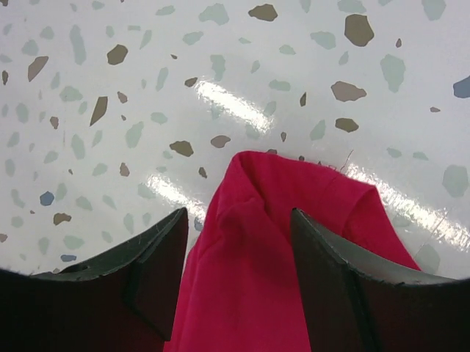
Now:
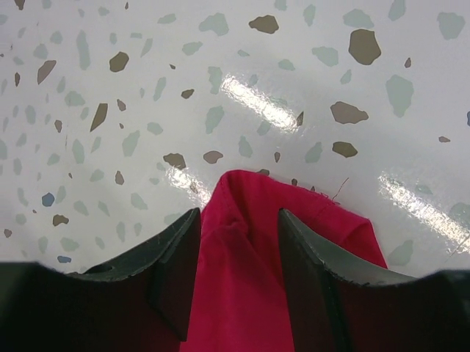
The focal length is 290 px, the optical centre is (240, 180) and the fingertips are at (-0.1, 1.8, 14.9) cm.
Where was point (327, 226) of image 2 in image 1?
[339, 195]
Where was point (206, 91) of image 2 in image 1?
[210, 78]
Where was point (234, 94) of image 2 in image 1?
[238, 80]
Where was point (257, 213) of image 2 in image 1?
[271, 188]
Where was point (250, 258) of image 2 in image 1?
[268, 230]
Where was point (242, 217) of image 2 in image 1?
[258, 193]
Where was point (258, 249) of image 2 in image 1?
[275, 221]
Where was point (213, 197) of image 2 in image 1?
[226, 177]
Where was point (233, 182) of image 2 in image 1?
[245, 163]
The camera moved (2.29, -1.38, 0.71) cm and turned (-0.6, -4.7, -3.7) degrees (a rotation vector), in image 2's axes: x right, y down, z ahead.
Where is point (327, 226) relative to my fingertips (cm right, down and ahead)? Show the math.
In image 1: (339, 195)
Lens distortion: small
With the camera's turn undone = (339, 195) rotated by (0.6, 4.7, 3.7) degrees = (365, 200)
Parallax in x = 365 − 327 = 38 px
Pixels from centre = 365 − 240 = 125 px
Depth = (focal length × move right − pixels from centre × move ahead) / parallax = (290 × 2.29 − 125 × 0.71) / 38 = (664.1 − 88.75) / 38 = 575.35 / 38 = 15.1 cm
Right of the camera = (x − centre x) × depth / focal length = (327 − 240) × 15.1 / 290 = 4.5 cm
Down from the camera = (y − centre y) × depth / focal length = (226 − 180) × 15.1 / 290 = 2.4 cm
From the fingertips = (right, down, depth) − fingertips = (4.5, 2.4, 15.1) − (-0.1, 1.8, 14.9) = (4.6, 0.6, 0.2) cm
Would closing now pinch that exact spot? maybe
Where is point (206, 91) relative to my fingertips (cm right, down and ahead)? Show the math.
In image 1: (210, 78)
Lens distortion: small
With the camera's turn undone = (210, 78) rotated by (0.6, 4.7, 3.7) degrees = (241, 74)
Parallax in x = 241 − 206 = 35 px
Pixels from centre = 241 − 240 = 1 px
Depth = (focal length × move right − pixels from centre × move ahead) / parallax = (290 × 2.29 − 1 × 0.71) / 35 = (664.1 − 0.71) / 35 = 663.39 / 35 = 19.0 cm
Right of the camera = (x − centre x) × depth / focal length = (206 − 240) × 19.0 / 290 = -2.2 cm
Down from the camera = (y − centre y) × depth / focal length = (91 − 180) × 19.0 / 290 = -5.8 cm
From the fingertips = (right, down, depth) − fingertips = (-2.2, -5.8, 19.0) − (-0.1, 1.8, 14.9) = (-2.1, -7.6, 4.1) cm
Would closing now pinch that exact spot? no
